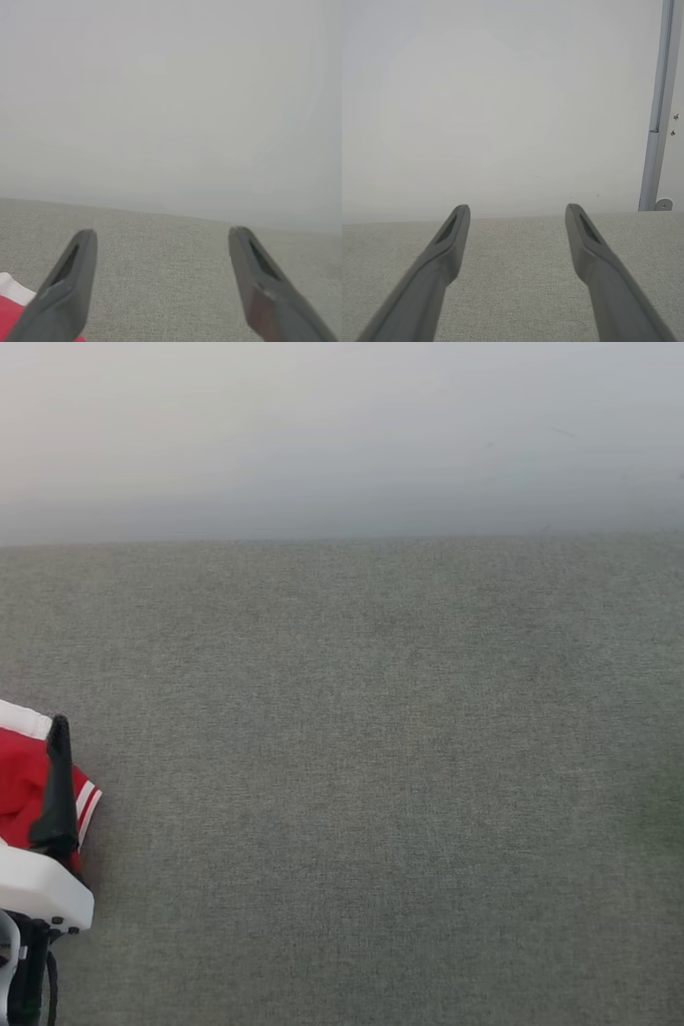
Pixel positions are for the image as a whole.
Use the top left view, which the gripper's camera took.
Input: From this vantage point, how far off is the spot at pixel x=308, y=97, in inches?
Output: About 21.3 inches.
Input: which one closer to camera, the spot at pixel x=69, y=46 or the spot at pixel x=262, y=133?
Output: The spot at pixel x=69, y=46.
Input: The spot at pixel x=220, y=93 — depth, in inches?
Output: About 20.8 inches.
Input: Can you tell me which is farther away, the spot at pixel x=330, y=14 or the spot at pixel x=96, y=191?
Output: The spot at pixel x=96, y=191.
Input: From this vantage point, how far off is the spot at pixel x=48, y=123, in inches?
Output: About 20.9 inches.
